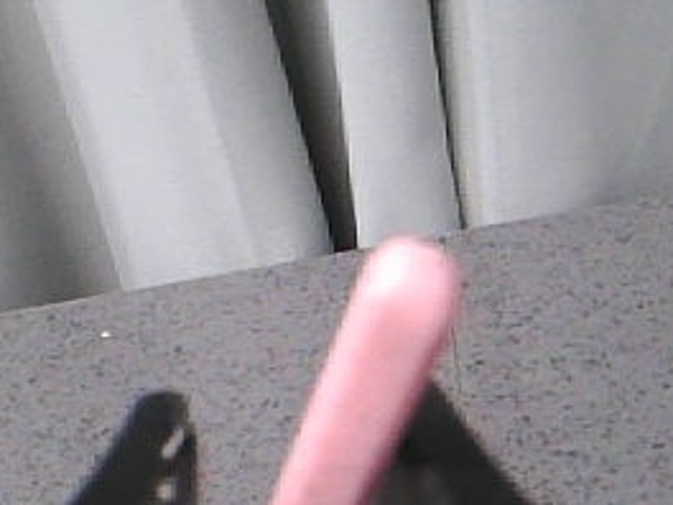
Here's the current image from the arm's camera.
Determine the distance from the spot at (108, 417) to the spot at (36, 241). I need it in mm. 117
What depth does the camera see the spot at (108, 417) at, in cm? 44.4
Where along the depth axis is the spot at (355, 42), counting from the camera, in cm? 45.4
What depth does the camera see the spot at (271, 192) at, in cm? 48.9
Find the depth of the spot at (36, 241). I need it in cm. 53.1
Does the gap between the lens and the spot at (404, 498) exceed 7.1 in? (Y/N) N.
